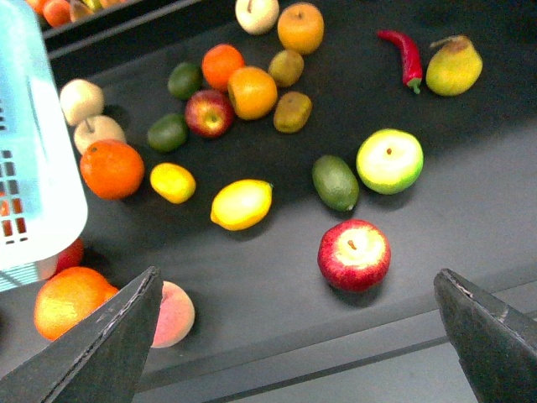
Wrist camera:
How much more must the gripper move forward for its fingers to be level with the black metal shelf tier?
30.2 cm forward.
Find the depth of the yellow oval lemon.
Roughly 44.9 cm from the viewpoint.
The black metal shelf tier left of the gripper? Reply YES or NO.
NO
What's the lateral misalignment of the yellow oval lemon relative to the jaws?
For the yellow oval lemon: 4.4 cm left.
